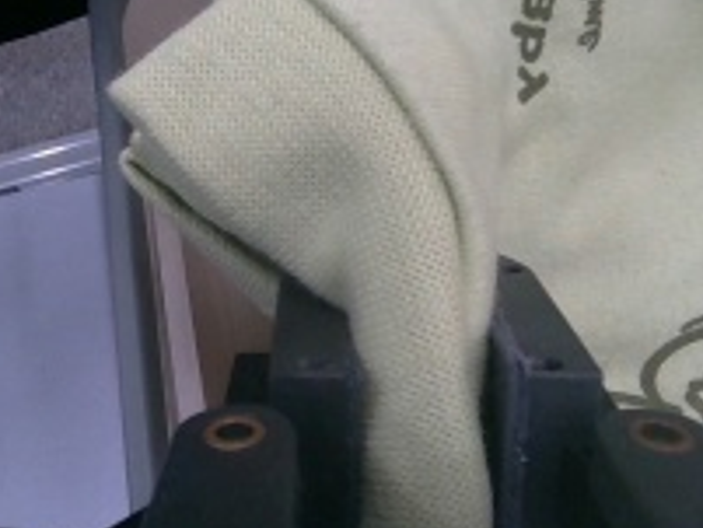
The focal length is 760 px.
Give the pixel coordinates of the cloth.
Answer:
(641, 75)

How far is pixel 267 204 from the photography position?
8.9 centimetres

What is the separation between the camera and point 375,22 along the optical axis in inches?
3.36

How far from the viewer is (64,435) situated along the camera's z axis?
211 mm

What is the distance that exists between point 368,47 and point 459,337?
0.03 metres

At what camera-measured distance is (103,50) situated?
0.17m

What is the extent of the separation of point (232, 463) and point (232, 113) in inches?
1.58

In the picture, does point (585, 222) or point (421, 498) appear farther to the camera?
point (585, 222)

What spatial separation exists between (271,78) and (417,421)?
0.04 m

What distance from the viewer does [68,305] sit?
9.12 inches

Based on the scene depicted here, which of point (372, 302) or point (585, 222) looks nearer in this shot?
point (372, 302)

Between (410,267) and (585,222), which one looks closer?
(410,267)

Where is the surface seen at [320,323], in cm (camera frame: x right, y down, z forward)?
(-0.4, 0.7, 8.9)

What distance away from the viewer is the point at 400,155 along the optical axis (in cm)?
8.5

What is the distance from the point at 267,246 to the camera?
0.09 meters

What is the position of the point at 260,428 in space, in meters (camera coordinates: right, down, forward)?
(-0.009, 0.016, 0.072)

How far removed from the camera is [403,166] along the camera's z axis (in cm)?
8.5

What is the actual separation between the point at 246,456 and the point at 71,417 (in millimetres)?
164
